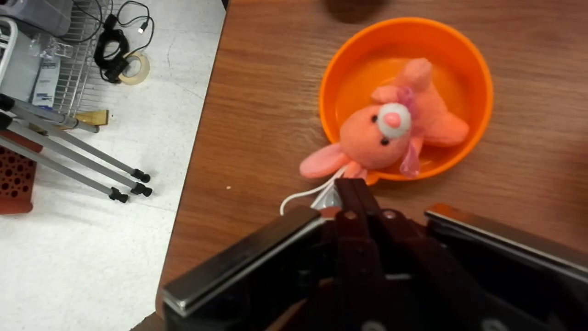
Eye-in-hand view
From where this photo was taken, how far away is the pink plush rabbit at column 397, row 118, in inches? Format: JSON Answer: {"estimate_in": 6.5}
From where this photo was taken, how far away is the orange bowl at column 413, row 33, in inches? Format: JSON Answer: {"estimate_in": 7.7}
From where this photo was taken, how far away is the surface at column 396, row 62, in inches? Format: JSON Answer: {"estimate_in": 8.5}
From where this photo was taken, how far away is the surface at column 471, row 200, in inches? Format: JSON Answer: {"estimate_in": 7.8}
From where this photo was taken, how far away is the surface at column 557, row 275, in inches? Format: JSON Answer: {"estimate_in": 3.7}
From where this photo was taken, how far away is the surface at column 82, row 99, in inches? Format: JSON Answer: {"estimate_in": 46.6}
